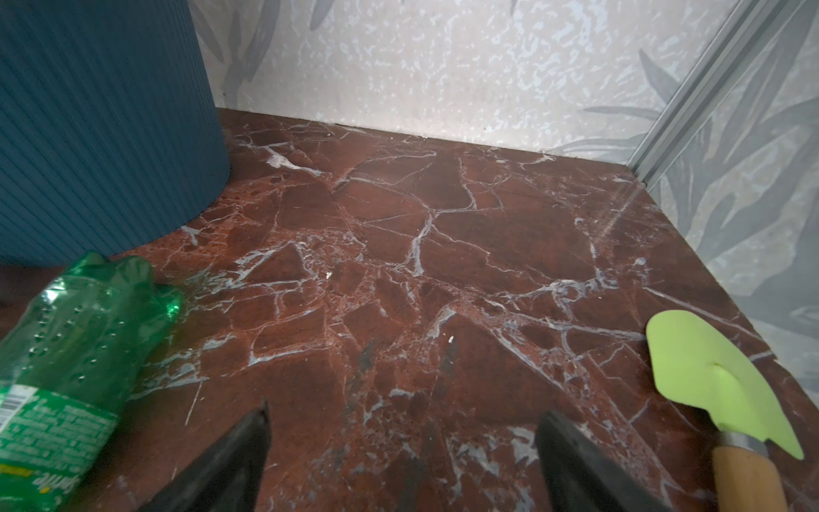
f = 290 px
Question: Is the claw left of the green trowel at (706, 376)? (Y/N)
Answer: Y.

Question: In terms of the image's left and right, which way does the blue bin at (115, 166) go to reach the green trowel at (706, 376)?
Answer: Right.

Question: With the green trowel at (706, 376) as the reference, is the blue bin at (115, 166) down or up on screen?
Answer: Up.

